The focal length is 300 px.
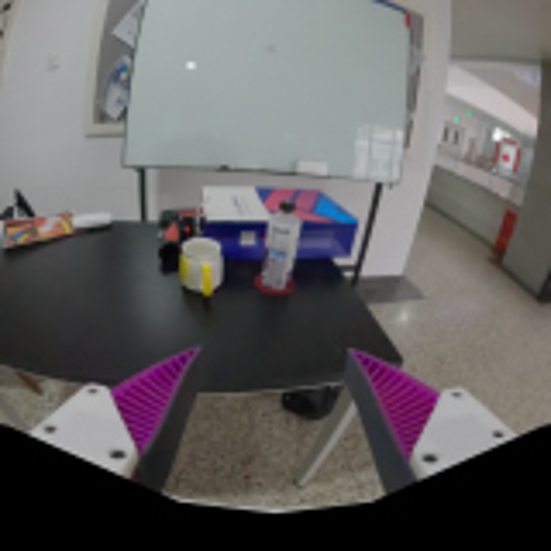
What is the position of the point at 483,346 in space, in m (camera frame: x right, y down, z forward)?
(1.451, 0.545, 1.697)

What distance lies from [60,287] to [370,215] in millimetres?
1419

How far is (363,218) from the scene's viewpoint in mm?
1838

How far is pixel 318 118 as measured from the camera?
1090 mm

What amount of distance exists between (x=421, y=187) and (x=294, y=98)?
1.237 metres

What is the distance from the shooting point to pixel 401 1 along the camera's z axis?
109.9cm

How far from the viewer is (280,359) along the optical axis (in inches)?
19.20

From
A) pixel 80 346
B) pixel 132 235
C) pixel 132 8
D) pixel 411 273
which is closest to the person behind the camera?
pixel 80 346

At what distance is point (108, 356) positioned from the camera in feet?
1.387

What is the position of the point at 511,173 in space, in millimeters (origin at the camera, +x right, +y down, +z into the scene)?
(3537, -1379, 3241)

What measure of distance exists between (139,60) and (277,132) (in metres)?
0.637

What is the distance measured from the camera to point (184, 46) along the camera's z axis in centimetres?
85.5

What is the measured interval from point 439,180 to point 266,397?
4739mm

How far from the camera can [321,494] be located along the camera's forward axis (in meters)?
0.892

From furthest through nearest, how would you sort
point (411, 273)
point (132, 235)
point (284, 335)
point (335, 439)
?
point (411, 273) > point (132, 235) > point (335, 439) > point (284, 335)

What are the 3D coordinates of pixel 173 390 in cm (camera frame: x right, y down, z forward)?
(-4.1, 4.8, 11.1)

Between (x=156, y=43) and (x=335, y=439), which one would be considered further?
(x=156, y=43)

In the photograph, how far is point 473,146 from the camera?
377.3 cm

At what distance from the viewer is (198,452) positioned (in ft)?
3.318

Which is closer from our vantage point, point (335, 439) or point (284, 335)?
point (284, 335)

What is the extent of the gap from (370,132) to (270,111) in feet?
1.481

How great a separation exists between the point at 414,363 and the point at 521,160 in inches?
149.60

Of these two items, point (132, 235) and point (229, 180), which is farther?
point (229, 180)
